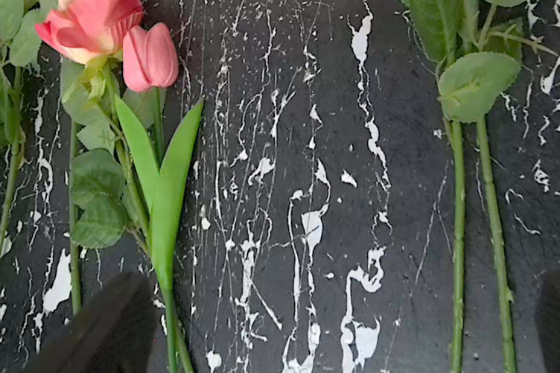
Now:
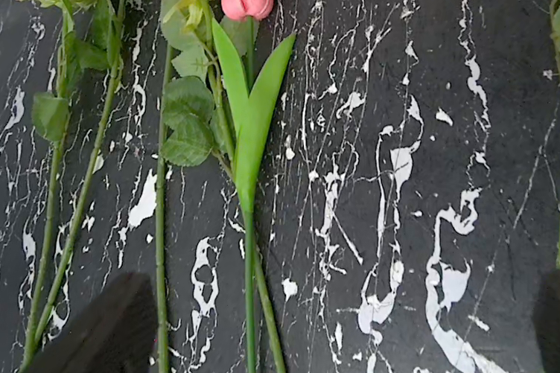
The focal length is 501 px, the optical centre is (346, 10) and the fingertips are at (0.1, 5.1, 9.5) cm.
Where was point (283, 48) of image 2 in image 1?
[191, 116]
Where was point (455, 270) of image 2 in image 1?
[366, 328]
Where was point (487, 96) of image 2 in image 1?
[386, 157]
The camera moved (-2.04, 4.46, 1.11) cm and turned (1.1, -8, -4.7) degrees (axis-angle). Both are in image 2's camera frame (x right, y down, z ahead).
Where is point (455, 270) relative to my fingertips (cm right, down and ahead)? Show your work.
Same point in image 1: (366, 328)
Lens distortion: small, but non-square pixels can throw off triangulation
Depth ≈ 25.6 cm
Right of the camera ≈ 5.6 cm
Down from the camera ≈ 12.4 cm
From the fingertips = (right, down, depth) − fingertips = (5.6, 12.4, 25.6) − (0.1, 5.1, 9.5) = (5.5, 7.3, 16.1) cm
Would closing now pinch that exact spot? no
